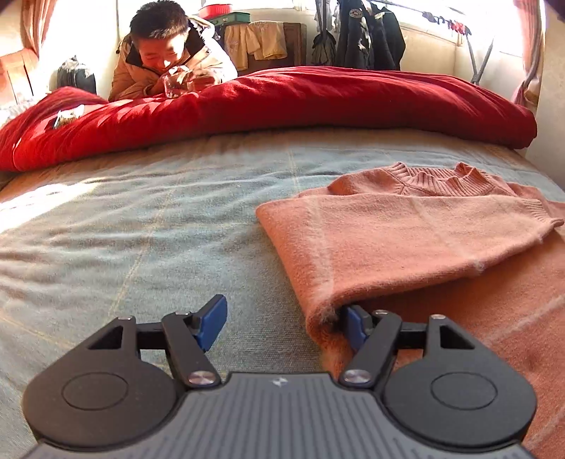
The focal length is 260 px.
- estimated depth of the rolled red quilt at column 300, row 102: 44.2 cm
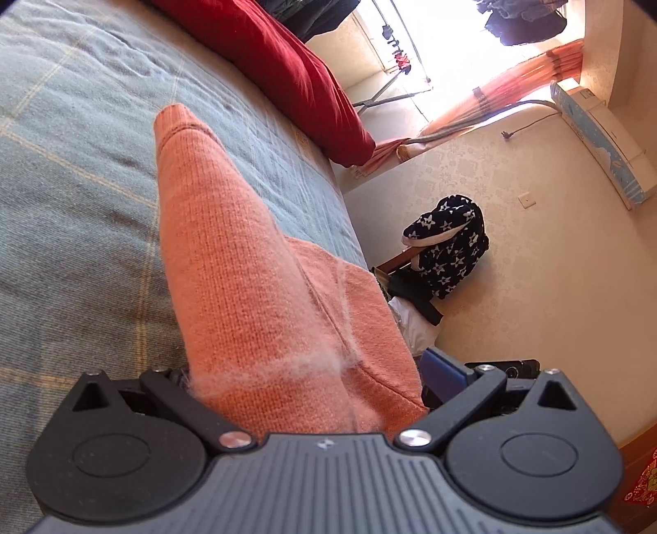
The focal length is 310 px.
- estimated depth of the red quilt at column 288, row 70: 57.8 cm
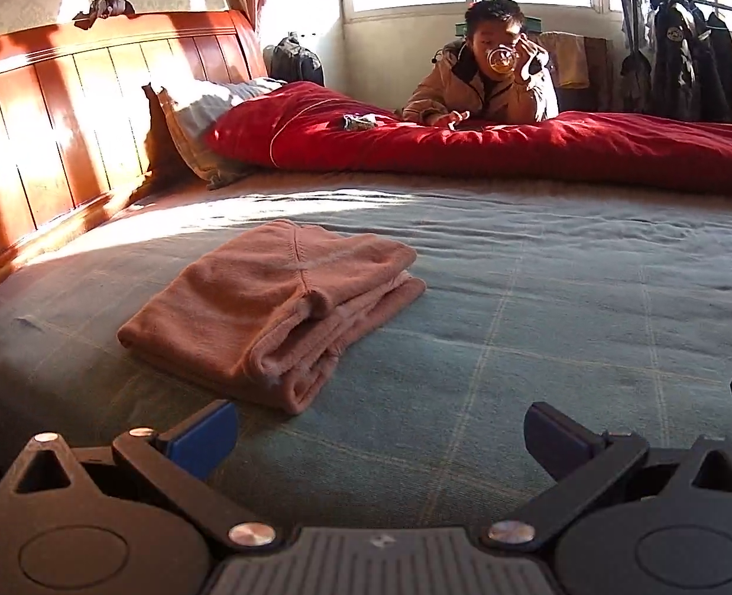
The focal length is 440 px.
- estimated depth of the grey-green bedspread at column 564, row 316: 35.5 cm
